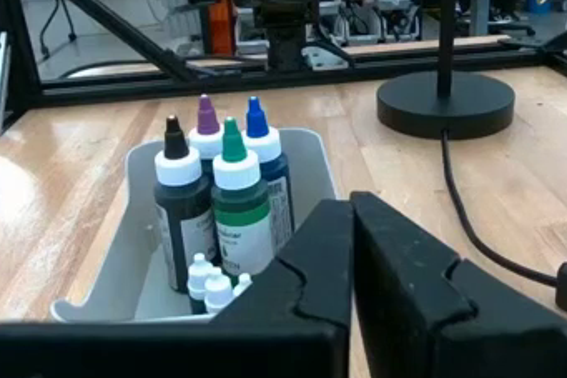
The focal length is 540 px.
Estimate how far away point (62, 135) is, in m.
0.638
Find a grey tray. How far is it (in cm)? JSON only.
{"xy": [130, 297], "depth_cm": 33.8}
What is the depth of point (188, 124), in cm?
64.2
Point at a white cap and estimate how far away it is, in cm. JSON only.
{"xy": [236, 175], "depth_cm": 31.7}
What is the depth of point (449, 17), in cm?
57.8
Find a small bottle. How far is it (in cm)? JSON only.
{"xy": [182, 189], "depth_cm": 33.5}
